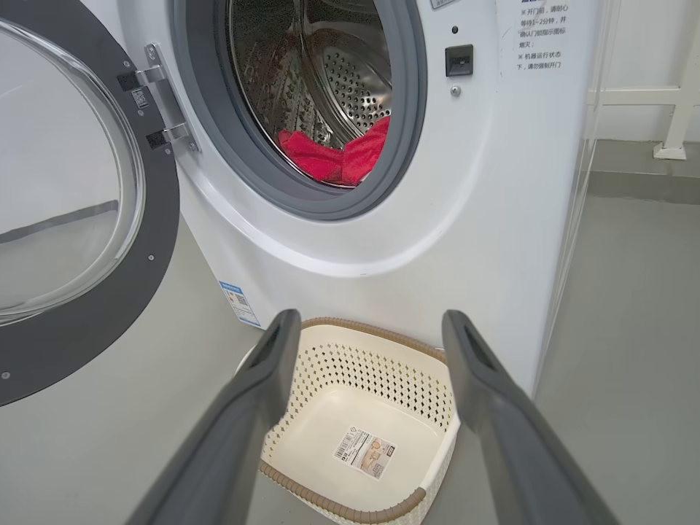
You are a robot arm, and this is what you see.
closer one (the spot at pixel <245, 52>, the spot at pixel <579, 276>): the spot at pixel <245, 52>
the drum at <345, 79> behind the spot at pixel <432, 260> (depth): 38.6 centimetres
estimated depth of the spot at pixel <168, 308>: 97.6 centimetres
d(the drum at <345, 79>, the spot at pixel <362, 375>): 61.2 centimetres
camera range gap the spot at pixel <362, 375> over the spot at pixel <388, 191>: 17.0 centimetres
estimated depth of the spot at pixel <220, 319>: 88.6 centimetres
